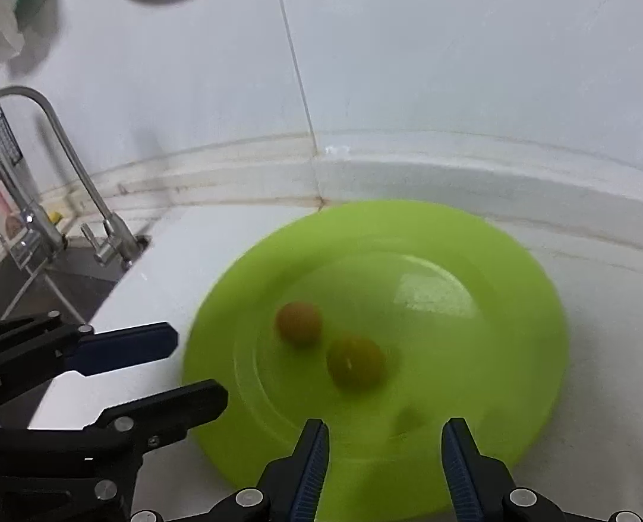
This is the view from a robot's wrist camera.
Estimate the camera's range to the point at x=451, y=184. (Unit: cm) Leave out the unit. 26.2
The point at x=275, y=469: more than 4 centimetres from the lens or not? yep
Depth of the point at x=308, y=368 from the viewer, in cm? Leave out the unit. 19.6
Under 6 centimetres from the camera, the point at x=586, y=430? nope
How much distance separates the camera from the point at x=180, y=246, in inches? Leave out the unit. 13.7
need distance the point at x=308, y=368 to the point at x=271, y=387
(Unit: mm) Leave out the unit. 23
